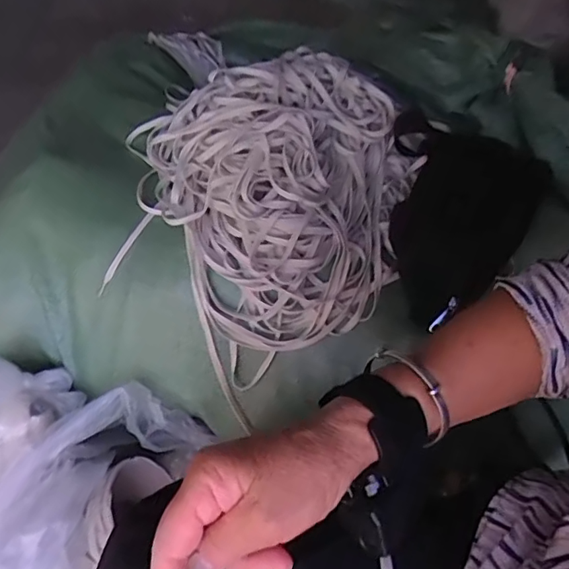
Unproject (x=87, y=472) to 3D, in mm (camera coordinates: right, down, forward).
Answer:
(-219, 210, 583)

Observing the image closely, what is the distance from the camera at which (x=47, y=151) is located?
26.59 inches

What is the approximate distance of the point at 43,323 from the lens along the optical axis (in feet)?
2.136

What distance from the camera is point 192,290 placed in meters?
0.571

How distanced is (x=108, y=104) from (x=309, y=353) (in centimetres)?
49.2

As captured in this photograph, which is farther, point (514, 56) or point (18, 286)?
point (514, 56)

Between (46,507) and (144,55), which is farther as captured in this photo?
(144,55)

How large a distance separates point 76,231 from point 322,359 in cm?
32.7

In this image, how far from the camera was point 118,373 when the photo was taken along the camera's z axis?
0.628 m

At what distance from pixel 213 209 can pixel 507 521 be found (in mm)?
410

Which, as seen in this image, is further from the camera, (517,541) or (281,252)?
(281,252)

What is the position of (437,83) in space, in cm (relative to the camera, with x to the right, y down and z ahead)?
(25.4, -33.3, 86.4)

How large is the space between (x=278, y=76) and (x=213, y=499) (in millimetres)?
496

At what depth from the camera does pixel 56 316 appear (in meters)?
0.640

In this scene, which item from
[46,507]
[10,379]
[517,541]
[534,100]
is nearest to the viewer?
[517,541]

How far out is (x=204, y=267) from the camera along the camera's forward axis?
56.5cm

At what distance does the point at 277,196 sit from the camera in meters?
0.546

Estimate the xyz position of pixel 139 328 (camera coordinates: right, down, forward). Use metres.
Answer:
(-0.168, 0.051, 0.603)

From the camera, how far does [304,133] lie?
570 millimetres

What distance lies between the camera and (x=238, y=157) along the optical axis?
0.579 meters

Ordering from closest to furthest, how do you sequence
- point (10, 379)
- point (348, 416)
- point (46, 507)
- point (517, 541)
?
point (348, 416) → point (517, 541) → point (46, 507) → point (10, 379)

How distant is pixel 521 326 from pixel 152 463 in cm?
56.2

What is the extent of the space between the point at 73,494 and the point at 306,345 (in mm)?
286
